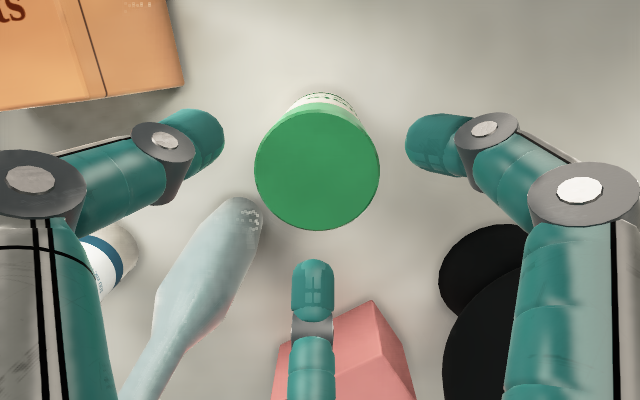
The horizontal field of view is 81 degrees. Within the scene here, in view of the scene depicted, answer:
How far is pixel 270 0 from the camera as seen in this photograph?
215mm

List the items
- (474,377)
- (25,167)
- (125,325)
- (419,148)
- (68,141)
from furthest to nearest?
(125,325) > (68,141) > (474,377) > (419,148) > (25,167)

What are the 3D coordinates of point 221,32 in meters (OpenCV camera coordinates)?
(-0.058, -0.099, 0.221)

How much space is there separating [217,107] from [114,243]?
0.370ft

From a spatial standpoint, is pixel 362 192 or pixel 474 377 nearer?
pixel 362 192

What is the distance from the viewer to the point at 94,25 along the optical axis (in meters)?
0.145

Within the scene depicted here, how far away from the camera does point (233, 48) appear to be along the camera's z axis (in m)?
0.224

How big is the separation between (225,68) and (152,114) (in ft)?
0.185

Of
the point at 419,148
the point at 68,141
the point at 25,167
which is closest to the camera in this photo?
the point at 25,167

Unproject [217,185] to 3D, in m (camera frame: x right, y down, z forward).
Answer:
(-0.070, -0.010, 0.254)

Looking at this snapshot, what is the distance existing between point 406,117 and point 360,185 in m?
0.109

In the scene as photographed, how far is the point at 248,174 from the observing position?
251 mm

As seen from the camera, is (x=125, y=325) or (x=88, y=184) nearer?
(x=88, y=184)

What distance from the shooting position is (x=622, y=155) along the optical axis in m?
0.241

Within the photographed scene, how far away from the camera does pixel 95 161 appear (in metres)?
0.079

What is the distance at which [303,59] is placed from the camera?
0.225 metres

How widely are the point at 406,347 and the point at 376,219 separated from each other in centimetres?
11.4

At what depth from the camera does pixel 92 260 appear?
0.224 meters

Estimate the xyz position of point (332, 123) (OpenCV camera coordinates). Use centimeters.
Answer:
(0.5, -2.8, 13.7)

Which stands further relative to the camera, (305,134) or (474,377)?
(474,377)

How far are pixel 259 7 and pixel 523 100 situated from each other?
16.9 centimetres

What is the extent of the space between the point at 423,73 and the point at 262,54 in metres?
0.098

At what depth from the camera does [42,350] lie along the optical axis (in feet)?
0.162
